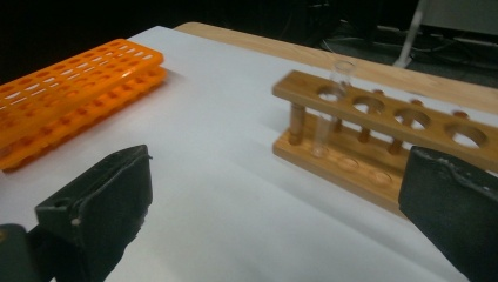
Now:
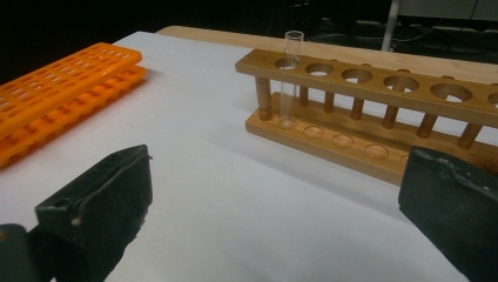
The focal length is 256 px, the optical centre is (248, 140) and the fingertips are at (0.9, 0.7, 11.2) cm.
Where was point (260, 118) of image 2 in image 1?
[289, 141]
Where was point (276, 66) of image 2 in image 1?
[317, 94]
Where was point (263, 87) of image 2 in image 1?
[298, 113]
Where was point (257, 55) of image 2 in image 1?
[297, 79]
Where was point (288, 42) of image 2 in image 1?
[335, 71]
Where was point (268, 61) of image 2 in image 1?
[309, 88]
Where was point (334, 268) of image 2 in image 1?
out of view
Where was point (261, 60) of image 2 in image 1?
[301, 86]
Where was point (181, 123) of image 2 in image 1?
[202, 136]
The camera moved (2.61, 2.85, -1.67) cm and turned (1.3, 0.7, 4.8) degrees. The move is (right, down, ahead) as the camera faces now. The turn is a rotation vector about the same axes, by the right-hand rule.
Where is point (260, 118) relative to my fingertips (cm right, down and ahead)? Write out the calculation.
Match in image 1: (289, 141)
Lens distortion: small
Without the rotation = (289, 141) rotated by (-1.3, -0.7, -4.8) degrees = (286, 143)
Shift in x = 286 - 260 = 26 px
Pixels from centre = 286 - 248 = 38 px
Depth = (focal length × move right - pixels from centre × move ahead) / shift = (256 × 2.61 - 38 × (-1.67)) / 26 = (668.16 - (-63.46)) / 26 = 731.62 / 26 = 28.1 cm
Right of the camera = (x - centre x) × depth / focal length = (260 - 248) × 28.1 / 256 = 1.3 cm
Down from the camera = (y - centre y) × depth / focal length = (118 - 140) × 28.1 / 256 = -2.4 cm
Offset = (right, down, depth) - fingertips = (1.3, -2.4, 28.1) - (0.9, 0.7, 11.2) = (0.4, -3.1, 16.9) cm
Would closing now pinch that exact spot? no
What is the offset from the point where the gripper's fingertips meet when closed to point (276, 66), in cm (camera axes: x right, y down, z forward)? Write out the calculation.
Match in image 1: (317, 94)
Lens distortion: small
Without the rotation = (317, 94) rotated by (-1.3, -0.7, -4.8) degrees = (310, 95)
Shift in x = 310 - 276 = 34 px
Pixels from centre = 310 - 248 = 62 px
Depth = (focal length × move right - pixels from centre × move ahead) / shift = (256 × 2.61 - 62 × (-1.67)) / 34 = (668.16 - (-103.54)) / 34 = 771.7 / 34 = 22.7 cm
Right of the camera = (x - centre x) × depth / focal length = (276 - 248) × 22.7 / 256 = 2.5 cm
Down from the camera = (y - centre y) × depth / focal length = (66 - 140) × 22.7 / 256 = -6.6 cm
Offset = (right, down, depth) - fingertips = (2.5, -6.6, 22.7) - (0.9, 0.7, 11.2) = (1.6, -7.3, 11.5) cm
Would closing now pinch that exact spot? no
